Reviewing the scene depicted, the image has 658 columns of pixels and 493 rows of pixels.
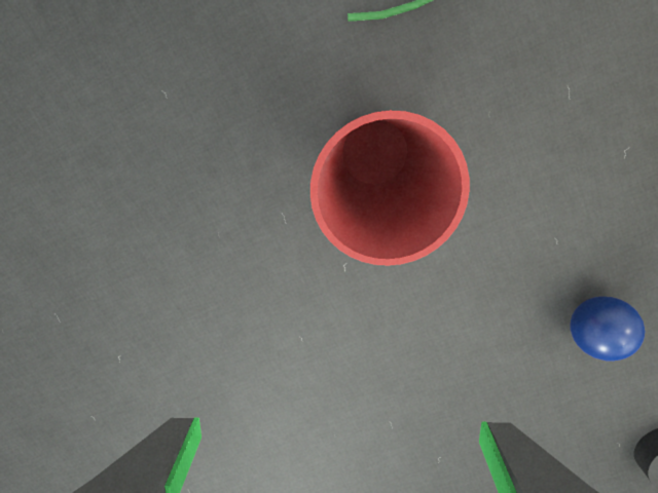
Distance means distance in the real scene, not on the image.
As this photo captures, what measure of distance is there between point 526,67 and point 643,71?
68 mm

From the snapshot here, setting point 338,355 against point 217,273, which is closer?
point 217,273

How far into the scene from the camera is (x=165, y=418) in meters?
0.373

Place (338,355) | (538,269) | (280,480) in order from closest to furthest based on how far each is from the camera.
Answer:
(538,269) < (338,355) < (280,480)

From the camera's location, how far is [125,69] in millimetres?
276

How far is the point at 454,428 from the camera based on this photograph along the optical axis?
1.200ft

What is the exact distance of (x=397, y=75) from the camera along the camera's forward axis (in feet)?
0.891

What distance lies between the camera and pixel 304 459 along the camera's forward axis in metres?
0.383

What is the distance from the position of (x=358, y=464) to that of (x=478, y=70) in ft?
1.046

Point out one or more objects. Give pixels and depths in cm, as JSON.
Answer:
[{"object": "cup", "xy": [390, 188], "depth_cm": 27.8}, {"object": "ball", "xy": [607, 329], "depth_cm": 28.6}]

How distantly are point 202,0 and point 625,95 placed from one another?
0.257 metres

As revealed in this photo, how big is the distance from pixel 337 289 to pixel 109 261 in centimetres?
16.5

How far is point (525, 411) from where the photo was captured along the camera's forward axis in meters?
0.357

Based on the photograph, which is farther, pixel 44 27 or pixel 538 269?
pixel 538 269

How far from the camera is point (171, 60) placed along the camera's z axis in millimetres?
273

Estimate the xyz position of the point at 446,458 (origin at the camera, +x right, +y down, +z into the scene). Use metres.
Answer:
(0.098, 0.177, 0.377)

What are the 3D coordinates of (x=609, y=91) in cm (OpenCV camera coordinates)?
(16.8, -9.3, 27.1)

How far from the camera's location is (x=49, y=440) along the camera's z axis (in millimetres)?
386
